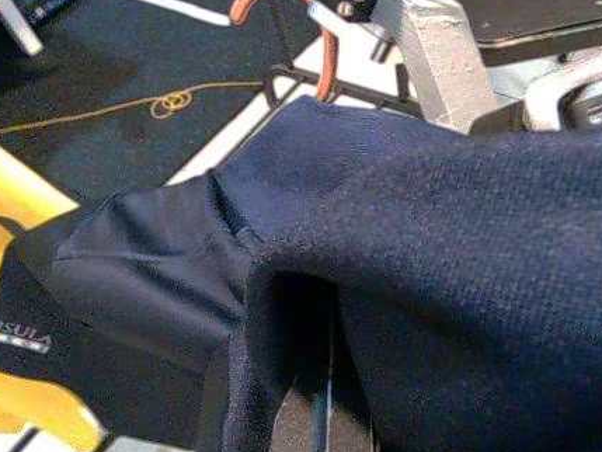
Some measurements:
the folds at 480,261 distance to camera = 6.0 cm.
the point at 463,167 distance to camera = 6.5 cm.
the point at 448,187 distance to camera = 6.6 cm.
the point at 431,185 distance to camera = 6.7 cm.
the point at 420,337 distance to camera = 6.9 cm.
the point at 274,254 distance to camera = 7.9 cm.
